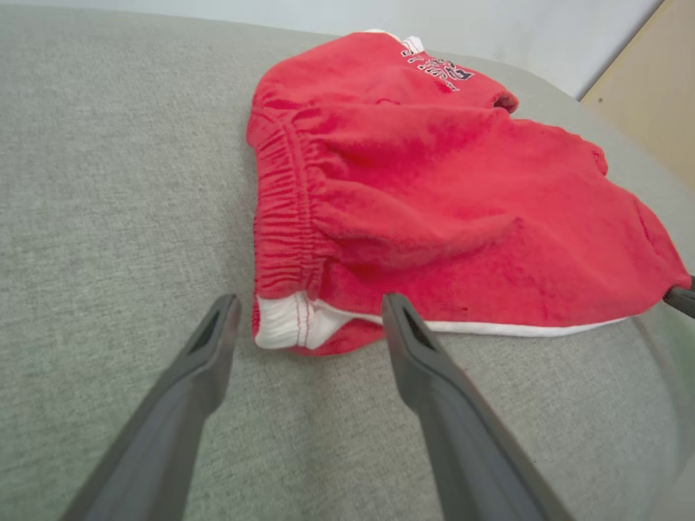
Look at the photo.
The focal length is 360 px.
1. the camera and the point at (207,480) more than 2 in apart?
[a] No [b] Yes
b
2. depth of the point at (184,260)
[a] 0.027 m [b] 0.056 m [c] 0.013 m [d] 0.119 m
d
